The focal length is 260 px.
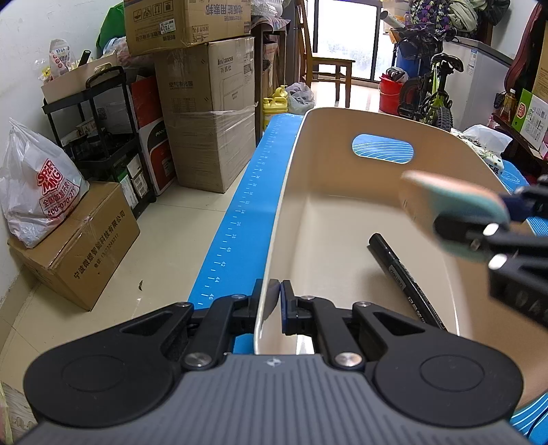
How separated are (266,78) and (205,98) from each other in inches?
28.46

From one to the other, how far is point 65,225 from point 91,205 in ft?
0.37

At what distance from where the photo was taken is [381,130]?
268 millimetres

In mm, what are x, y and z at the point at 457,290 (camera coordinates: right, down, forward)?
(189, 68, 210)

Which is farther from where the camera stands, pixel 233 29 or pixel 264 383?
pixel 233 29

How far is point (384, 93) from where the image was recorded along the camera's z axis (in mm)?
1783

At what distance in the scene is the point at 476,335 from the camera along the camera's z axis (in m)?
0.17

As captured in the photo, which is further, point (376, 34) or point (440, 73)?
point (376, 34)

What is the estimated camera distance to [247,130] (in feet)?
3.59

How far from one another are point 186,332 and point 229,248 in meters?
0.19

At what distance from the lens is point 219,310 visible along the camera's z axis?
0.09 metres

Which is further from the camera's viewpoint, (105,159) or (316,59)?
(316,59)

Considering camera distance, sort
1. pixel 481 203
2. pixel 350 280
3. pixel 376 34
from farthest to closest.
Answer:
pixel 376 34
pixel 350 280
pixel 481 203

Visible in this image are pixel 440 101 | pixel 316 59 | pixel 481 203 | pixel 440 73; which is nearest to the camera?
pixel 481 203

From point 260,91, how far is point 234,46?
0.37 meters

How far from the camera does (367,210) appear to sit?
12.09 inches

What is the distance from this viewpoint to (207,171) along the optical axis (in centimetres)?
100.1

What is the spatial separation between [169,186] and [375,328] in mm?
1172

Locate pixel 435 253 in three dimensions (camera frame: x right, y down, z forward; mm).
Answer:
(185, 34, 254)

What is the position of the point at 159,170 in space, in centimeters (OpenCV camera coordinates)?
(-49.6, -23.0, 99.8)

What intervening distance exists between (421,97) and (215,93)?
114.7cm

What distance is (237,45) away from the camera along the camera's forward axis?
78.8 cm

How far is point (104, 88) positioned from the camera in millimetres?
588
